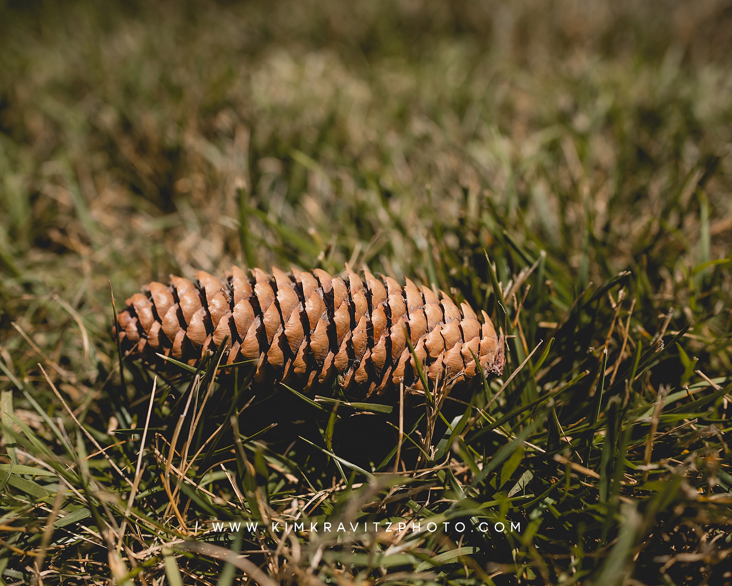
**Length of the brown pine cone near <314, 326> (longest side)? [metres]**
close to 0.127m

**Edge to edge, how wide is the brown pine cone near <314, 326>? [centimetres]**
Looks like 3.9cm.

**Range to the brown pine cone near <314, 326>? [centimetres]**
Estimated at 18.2cm.

